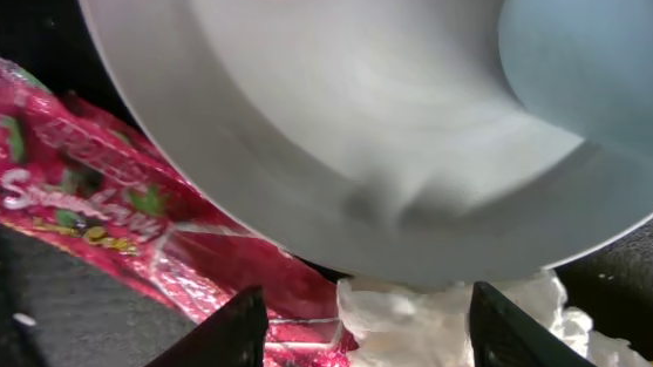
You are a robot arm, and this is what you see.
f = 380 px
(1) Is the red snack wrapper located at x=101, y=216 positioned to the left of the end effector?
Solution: yes
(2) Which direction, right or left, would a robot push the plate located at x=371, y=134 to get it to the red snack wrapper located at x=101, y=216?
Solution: left
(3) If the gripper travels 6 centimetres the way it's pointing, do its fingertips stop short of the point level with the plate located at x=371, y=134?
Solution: no
